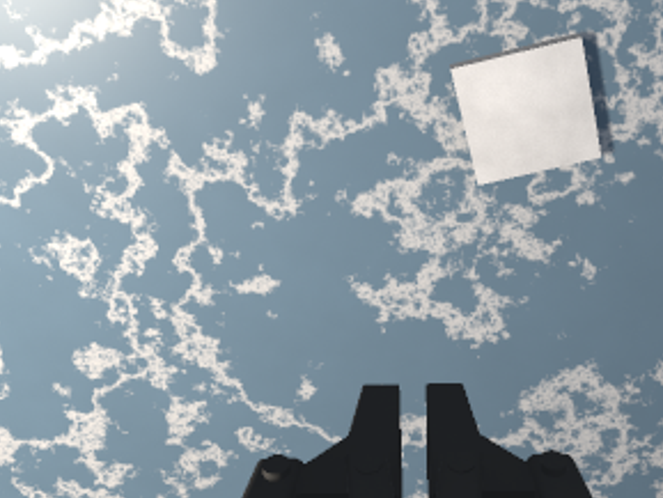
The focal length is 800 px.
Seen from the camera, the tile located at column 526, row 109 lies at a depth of 40 cm.
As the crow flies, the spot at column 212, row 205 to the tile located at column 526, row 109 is 18 cm.
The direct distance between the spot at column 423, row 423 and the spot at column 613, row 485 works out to 14 cm.
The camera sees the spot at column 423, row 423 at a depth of 52 cm.
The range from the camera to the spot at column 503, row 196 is 44 cm.
